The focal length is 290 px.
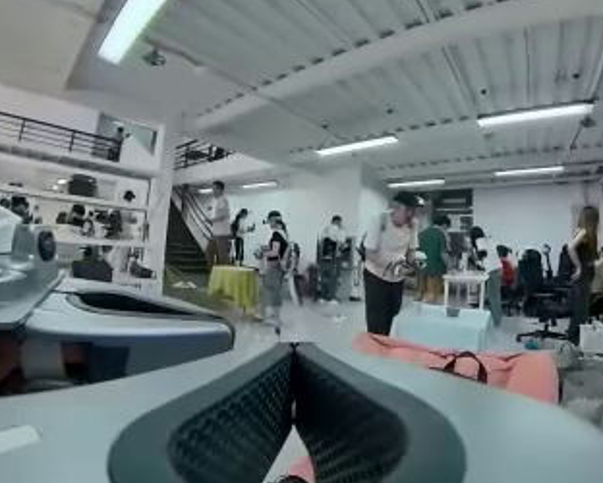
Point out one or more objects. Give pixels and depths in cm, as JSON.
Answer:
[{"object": "pink seat", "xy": [493, 371], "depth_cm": 76.5}]

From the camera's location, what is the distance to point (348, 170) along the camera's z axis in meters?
5.147

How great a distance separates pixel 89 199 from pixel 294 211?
359.4 centimetres

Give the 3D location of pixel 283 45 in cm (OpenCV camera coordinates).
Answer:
(-16.3, -179.8, 231.5)

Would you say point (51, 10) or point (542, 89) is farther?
point (542, 89)

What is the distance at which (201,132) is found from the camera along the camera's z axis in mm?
4165

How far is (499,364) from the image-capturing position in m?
0.774

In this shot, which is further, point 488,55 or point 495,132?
point 495,132

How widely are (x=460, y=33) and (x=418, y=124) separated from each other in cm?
224.9

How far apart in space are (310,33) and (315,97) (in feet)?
3.785

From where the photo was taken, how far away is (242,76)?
286.4 cm

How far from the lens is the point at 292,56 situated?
2492 millimetres

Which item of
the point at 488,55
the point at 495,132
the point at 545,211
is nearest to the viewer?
the point at 488,55

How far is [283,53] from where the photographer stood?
7.968 feet

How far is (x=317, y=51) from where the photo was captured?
2380 millimetres

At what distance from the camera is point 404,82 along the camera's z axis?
9.226 feet

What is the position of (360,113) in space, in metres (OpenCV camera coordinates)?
(0.812, -1.726, 3.662)

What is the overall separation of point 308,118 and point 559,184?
4952 millimetres
